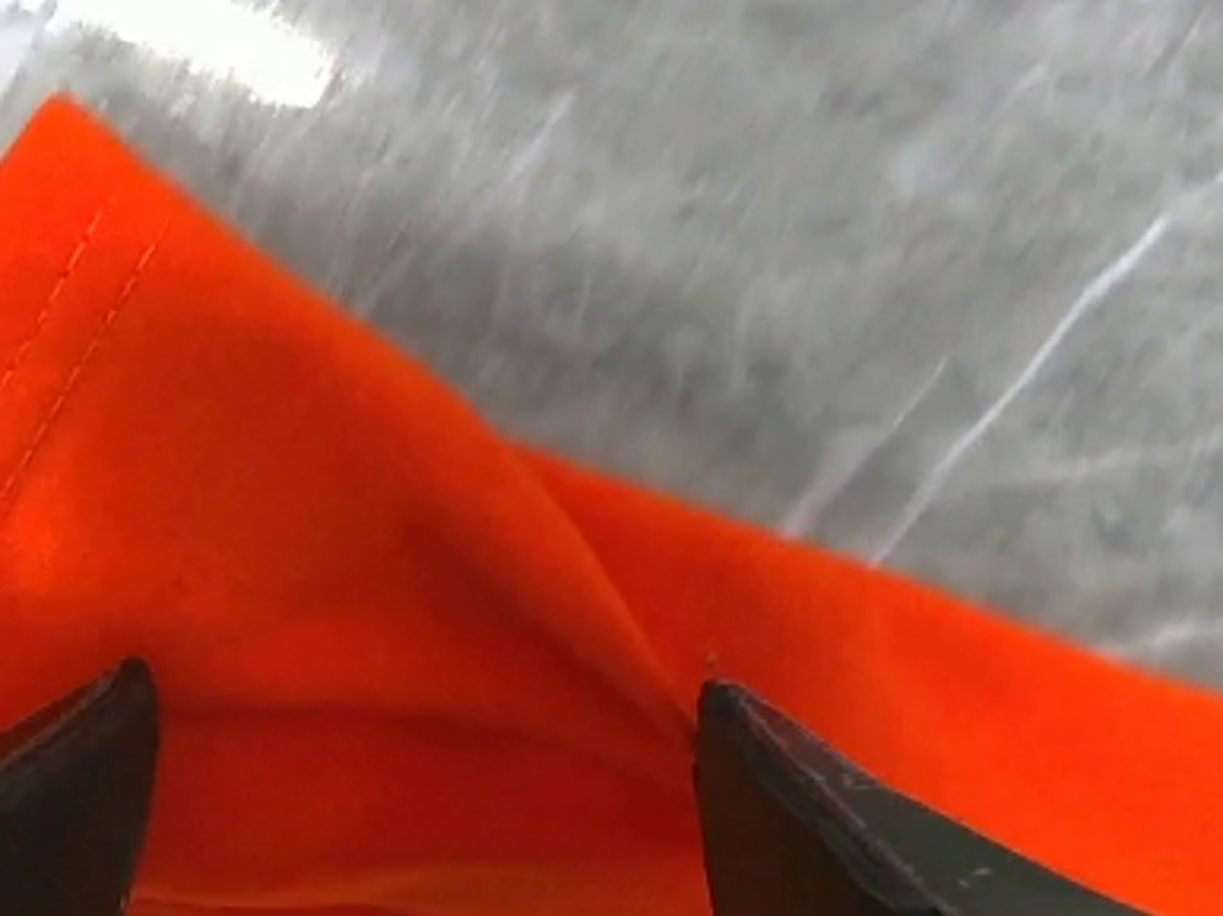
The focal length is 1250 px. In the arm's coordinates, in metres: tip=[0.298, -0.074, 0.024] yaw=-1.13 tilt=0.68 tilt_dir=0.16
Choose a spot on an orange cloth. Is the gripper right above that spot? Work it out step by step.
Orange cloth: at (413, 838)
Going straight down, the gripper lands at: (401, 663)
Offset right in the picture ≈ 0.001 m
Offset up in the picture ≈ -0.025 m
Picture right, in the arm's axes = (cos(yaw), sin(yaw)) = (cos(-1.13), sin(-1.13)) = (0.427, -0.904)
Picture up, in the arm's axes = (-sin(yaw), cos(yaw)) = (0.904, 0.427)
Move = offset right × picture right + offset up × picture up = 0.001 × (0.427, -0.904) + (-0.025) × (0.904, 0.427) = (-0.022, -0.012) m
New position = tip + move = (0.298, -0.074) + (-0.022, -0.012) = (0.276, -0.086) m
Length of the move = √((-0.022)² + (-0.012)²) = 0.025 m
Lined up (within 0.02 m)? 0.025 ≥ 0.02, so no
